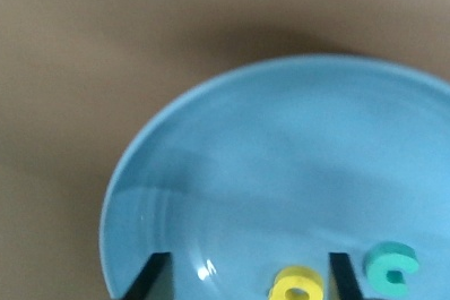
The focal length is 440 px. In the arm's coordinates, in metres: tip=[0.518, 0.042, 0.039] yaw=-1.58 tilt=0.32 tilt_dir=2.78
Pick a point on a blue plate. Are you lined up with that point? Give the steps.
Blue plate: pixel (292, 160)
Where the gripper would land: (265, 206)
Error right in the picture ≈ 0.012 m
Error up in the picture ≈ 0.024 m
Picture right, in the arm's axes = (cos(yaw), sin(yaw)) = (cos(-1.58), sin(-1.58)) = (-0.009, -1.000)
Picture up, in the arm's axes = (-sin(yaw), cos(yaw)) = (1.000, -0.009)
Move = error right × picture right + error up × picture up = 0.012 × (-0.009, -1.000) + 0.024 × (1.000, -0.009) = (0.024, -0.012) m
Target = tip + move = (0.518, 0.042) + (0.024, -0.012) = (0.542, 0.030) m
Distance to move = √(0.024² + (-0.012)²) = 0.027 m
Lined up (within 0.02 m)? 0.027 ≥ 0.02, so no
